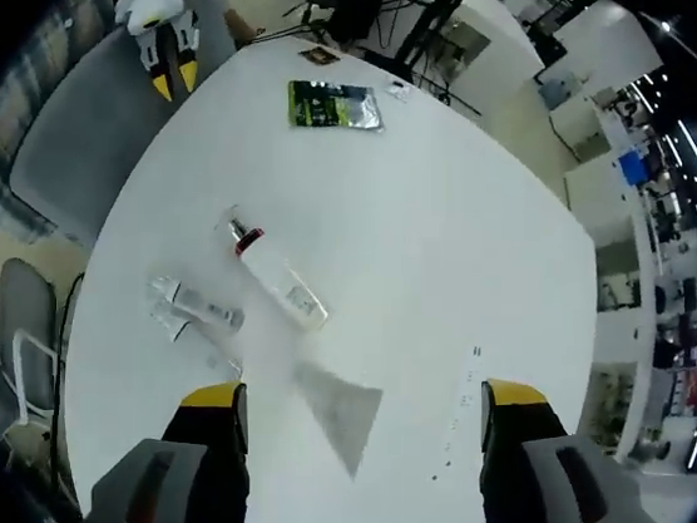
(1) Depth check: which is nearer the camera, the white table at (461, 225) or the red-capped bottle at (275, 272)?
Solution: red-capped bottle
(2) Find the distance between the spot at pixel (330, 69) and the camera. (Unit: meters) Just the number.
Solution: 0.408
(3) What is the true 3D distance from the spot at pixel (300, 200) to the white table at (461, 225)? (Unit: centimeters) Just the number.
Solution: 26.3
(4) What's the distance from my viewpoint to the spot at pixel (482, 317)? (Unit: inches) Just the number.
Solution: 15.2
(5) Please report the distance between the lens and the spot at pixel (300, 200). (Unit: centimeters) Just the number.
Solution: 33.5
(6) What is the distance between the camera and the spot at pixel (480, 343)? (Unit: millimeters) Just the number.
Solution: 376
